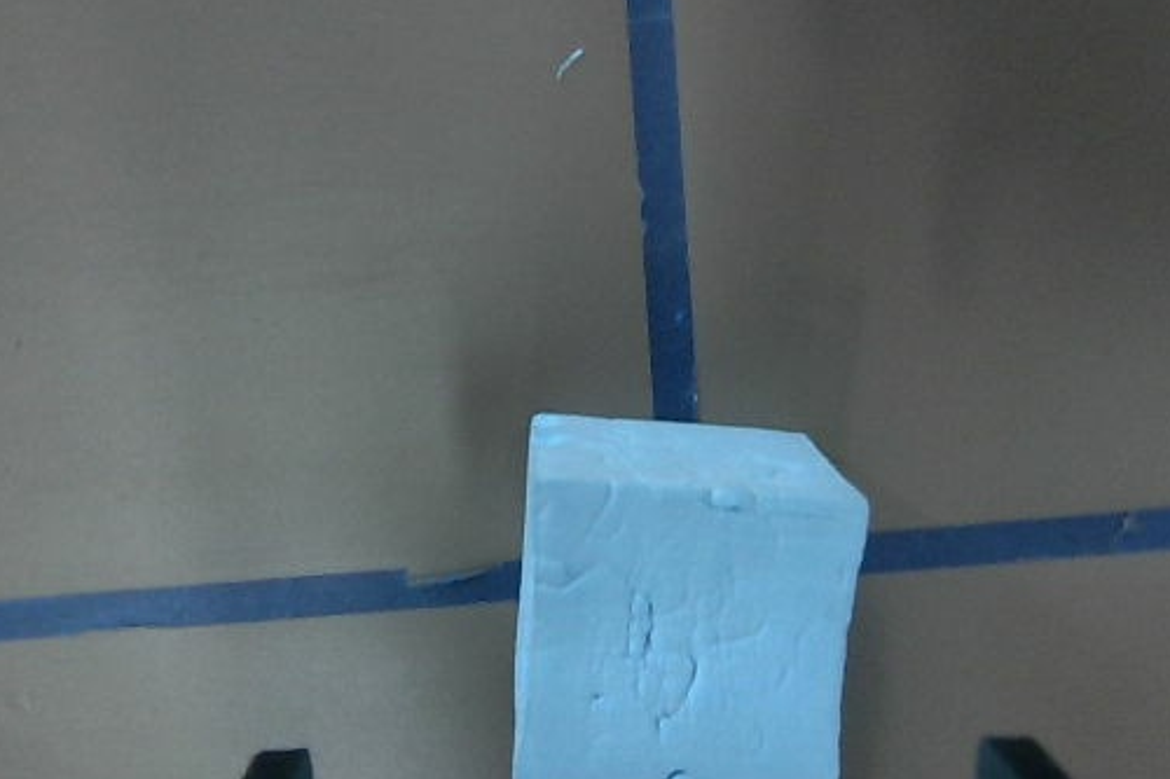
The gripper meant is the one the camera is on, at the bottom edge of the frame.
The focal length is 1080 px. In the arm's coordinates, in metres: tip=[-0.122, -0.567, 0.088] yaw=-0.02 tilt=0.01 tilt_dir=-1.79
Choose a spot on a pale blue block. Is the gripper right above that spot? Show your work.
Pale blue block: pixel (691, 550)
Spot straight below the gripper: (626, 684)
Error right in the image ≈ 0.012 m
Error up in the image ≈ 0.024 m
Image right, in the arm's axes = (cos(yaw), sin(yaw)) = (cos(-0.02), sin(-0.02)) = (1.000, -0.020)
Image up, in the arm's axes = (-sin(yaw), cos(yaw)) = (0.020, 1.000)
Move = error right · image right + error up · image up = 0.012 · (1.000, -0.020) + 0.024 · (0.020, 1.000) = (0.012, 0.024) m
New position = tip + move = (-0.122, -0.567) + (0.012, 0.024) = (-0.110, -0.543) m
Length of the move = √(0.012² + 0.024²) = 0.027 m
Lined up (within 0.02 m)? 0.027 ≥ 0.02, so no
